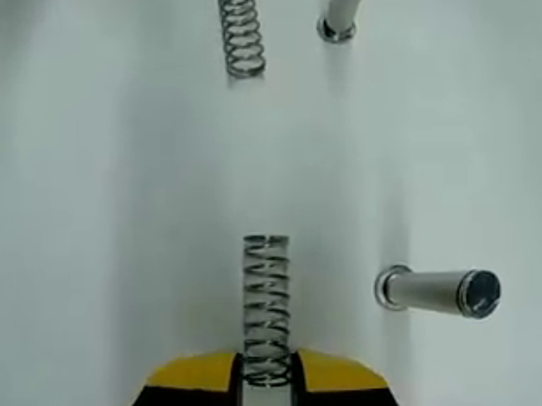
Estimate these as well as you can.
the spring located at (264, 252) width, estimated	16 millimeters.
